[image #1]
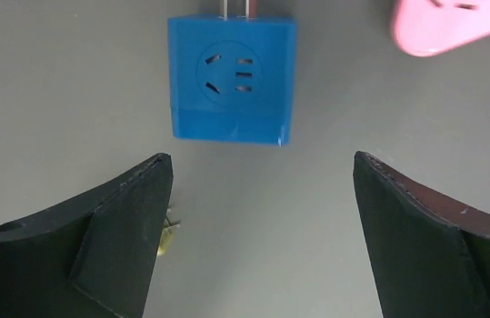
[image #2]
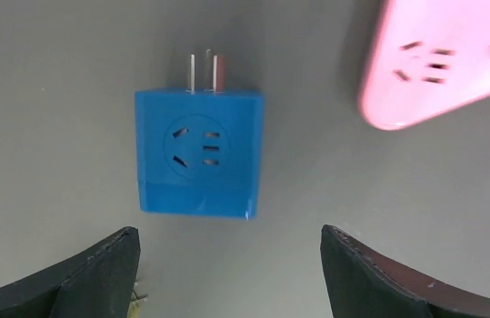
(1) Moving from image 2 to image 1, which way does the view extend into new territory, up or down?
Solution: down
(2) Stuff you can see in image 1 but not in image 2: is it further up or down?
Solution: down
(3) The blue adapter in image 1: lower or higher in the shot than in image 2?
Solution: higher
